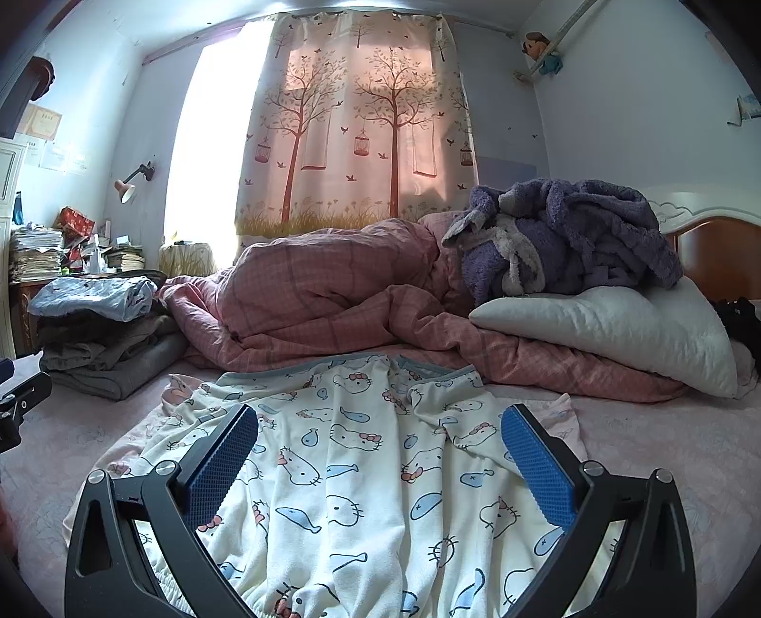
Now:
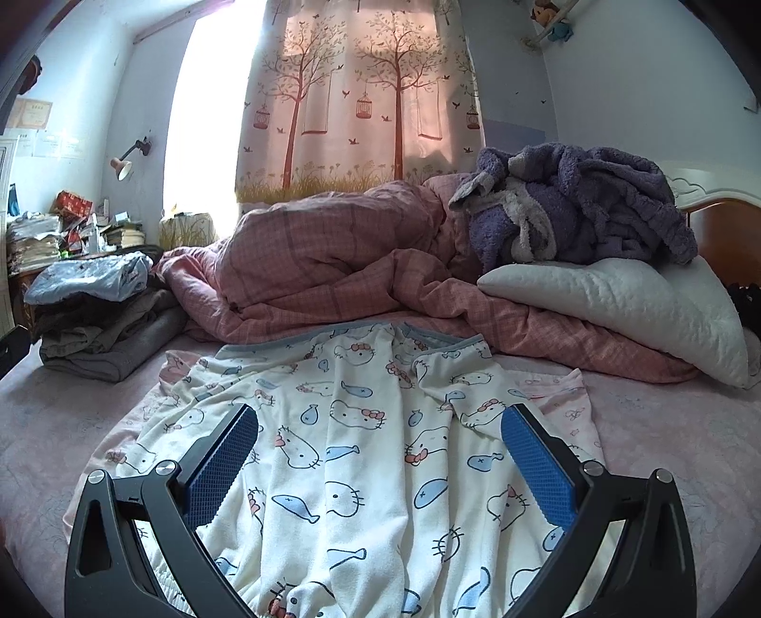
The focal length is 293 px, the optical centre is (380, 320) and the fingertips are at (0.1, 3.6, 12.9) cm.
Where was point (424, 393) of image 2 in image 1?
[418, 418]
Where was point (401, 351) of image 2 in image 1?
[396, 380]
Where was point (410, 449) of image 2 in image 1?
[406, 468]
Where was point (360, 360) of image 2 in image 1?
[358, 388]
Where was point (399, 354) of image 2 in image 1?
[394, 384]
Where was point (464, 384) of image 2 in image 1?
[456, 411]
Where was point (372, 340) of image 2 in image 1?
[369, 370]
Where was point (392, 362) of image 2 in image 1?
[388, 390]
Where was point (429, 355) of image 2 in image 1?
[423, 384]
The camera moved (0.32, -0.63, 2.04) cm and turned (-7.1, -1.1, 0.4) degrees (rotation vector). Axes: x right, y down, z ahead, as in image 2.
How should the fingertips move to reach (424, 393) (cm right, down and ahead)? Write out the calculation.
Same point in image 1: (418, 418)
Lens distortion: too large to triangulate
Depth by eye ≈ 28.5 cm
Right of the camera = (x - centre x) × depth / focal length = (424 - 380) × 28.5 / 293 = 4.3 cm
Down from the camera = (y - centre y) × depth / focal length = (393 - 320) × 28.5 / 293 = 7.1 cm
From the fingertips = (right, down, depth) - fingertips = (4.3, 7.1, 28.5) - (0.1, 3.6, 12.9) = (4.2, 3.5, 15.6) cm
Would closing now pinch that exact spot? no
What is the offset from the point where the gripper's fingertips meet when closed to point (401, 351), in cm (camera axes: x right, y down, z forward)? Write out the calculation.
Same point in image 1: (396, 380)
Lens distortion: small
Without the rotation = (396, 380) rotated by (7.1, 1.1, -0.4) degrees = (402, 343)
Parallax in y = 343 - 351 = -8 px, too small to triangulate
Depth by eye ≈ 36.1 cm
Right of the camera = (x - centre x) × depth / focal length = (401 - 380) × 36.1 / 293 = 2.6 cm
Down from the camera = (y - centre y) × depth / focal length = (351 - 320) × 36.1 / 293 = 3.8 cm
From the fingertips = (right, down, depth) - fingertips = (2.6, 3.8, 36.1) - (0.1, 3.6, 12.9) = (2.5, 0.2, 23.2) cm
Would closing now pinch that exact spot? no
